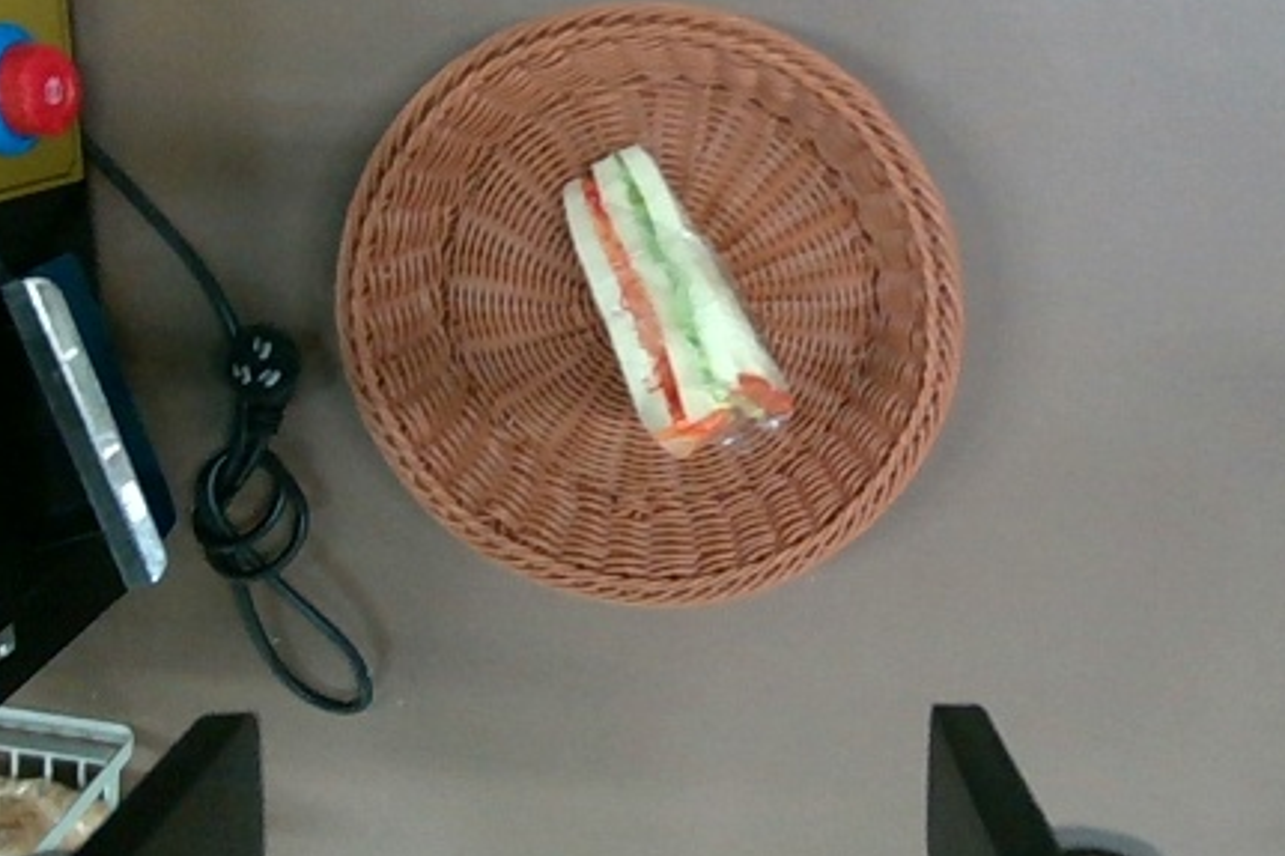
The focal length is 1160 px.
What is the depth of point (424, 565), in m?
0.635
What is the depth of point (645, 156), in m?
0.549
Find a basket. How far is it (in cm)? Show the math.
Pixel: (442, 404)
Edge pixels: (338, 304), (961, 304)
Size in the image = 961 - 338 = 623 px
True size ≈ 29.3 cm
Distance from the camera = focal length · true size / size in the image = 1160 · 29.3 / 623 = 54.6 cm
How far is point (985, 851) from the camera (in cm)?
11.8
